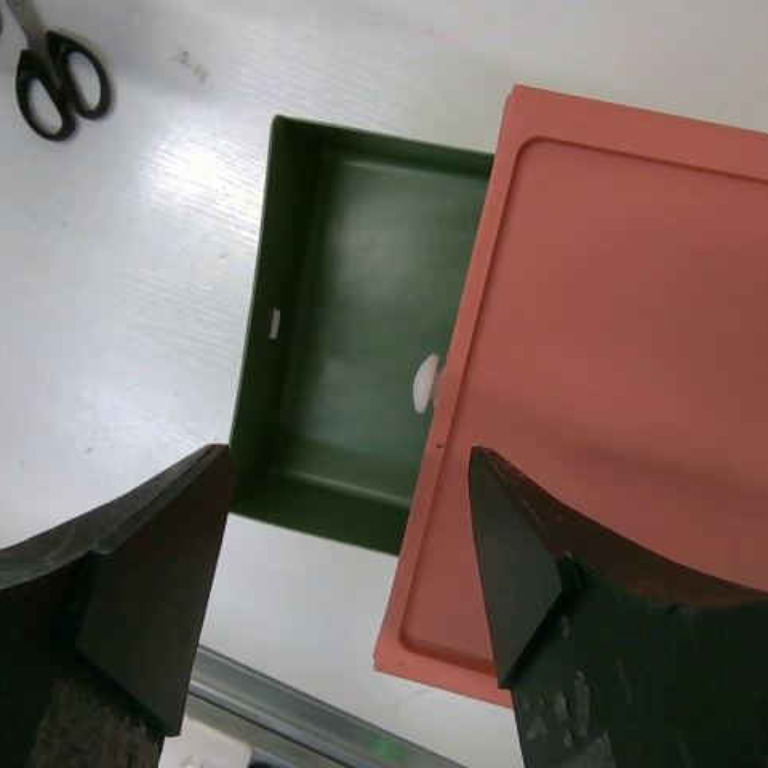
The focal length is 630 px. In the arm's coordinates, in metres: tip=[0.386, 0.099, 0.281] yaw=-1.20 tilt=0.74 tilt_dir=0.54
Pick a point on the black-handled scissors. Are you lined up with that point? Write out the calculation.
Black-handled scissors: pixel (42, 64)
Going straight down, the gripper lands at: (418, 365)
Error right in the image ≈ -0.255 m
Error up in the image ≈ 0.186 m
Image right, in the arm's axes = (cos(yaw), sin(yaw)) = (cos(-1.20), sin(-1.20)) = (0.362, -0.932)
Image up, in the arm's axes = (-sin(yaw), cos(yaw)) = (0.932, 0.362)
Move = error right · image right + error up · image up = -0.255 · (0.362, -0.932) + 0.186 · (0.932, 0.362) = (0.081, 0.305) m
Goal = tip + move = (0.386, 0.099) + (0.081, 0.305) = (0.467, 0.404) m
Length of the move = √(0.081² + 0.305²) = 0.316 m
Lined up (within 0.02 m)? 0.316 ≥ 0.02, so no
